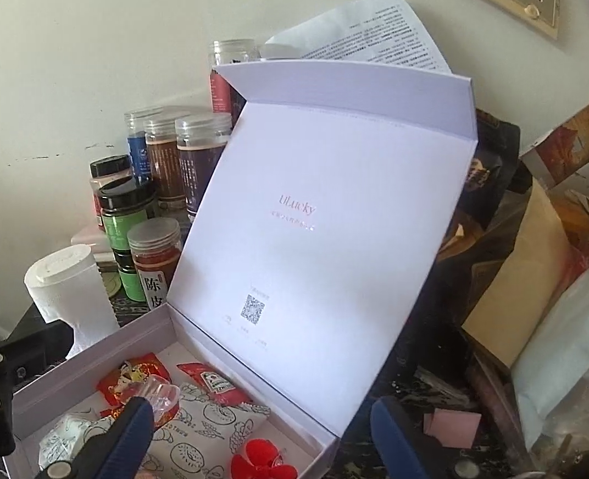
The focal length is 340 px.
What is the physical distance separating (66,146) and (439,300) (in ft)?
1.96

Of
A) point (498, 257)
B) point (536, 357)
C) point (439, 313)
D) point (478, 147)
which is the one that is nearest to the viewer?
point (478, 147)

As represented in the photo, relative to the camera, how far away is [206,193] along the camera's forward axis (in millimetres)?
331

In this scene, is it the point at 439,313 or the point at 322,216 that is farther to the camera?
the point at 439,313

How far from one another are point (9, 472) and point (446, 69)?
1.990 feet

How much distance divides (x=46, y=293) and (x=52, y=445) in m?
0.14

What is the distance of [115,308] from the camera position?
0.41 metres

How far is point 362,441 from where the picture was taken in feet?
0.85

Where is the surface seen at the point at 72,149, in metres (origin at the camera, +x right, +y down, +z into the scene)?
(-0.348, -0.165, 0.450)

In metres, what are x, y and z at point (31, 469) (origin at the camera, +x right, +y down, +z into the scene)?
(-0.245, 0.201, 0.185)

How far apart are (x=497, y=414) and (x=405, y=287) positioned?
189 mm

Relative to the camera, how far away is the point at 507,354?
0.28 metres

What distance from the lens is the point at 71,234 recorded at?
1.694ft

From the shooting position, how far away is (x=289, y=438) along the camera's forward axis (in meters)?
0.25

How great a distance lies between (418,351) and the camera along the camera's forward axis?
337 mm

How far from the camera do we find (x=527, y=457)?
19.5 centimetres

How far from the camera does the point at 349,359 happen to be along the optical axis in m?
0.22

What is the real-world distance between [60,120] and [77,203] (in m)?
0.15

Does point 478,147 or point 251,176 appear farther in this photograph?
point 251,176

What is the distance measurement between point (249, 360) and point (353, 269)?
11.4 centimetres

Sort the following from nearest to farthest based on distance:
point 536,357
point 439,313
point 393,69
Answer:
point 393,69, point 536,357, point 439,313

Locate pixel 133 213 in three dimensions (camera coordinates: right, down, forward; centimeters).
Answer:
(-18.3, -3.6, 36.1)

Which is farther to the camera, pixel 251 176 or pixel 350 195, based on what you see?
pixel 251 176
